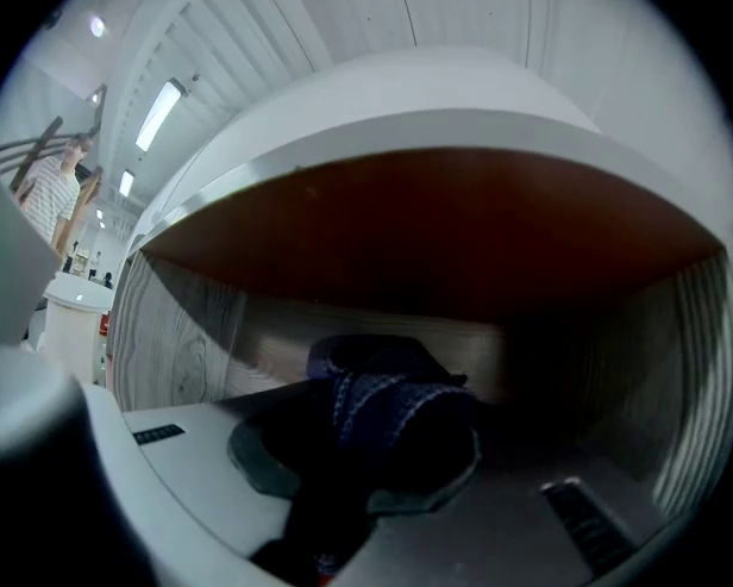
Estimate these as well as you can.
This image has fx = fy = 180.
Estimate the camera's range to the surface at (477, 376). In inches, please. 4.6 in
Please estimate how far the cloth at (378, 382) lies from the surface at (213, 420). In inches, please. 2.8 in
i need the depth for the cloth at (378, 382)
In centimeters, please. 8.2 cm
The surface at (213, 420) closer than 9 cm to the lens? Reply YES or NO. YES
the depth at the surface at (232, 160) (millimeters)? 442 mm
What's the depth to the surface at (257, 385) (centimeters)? 17.3 cm
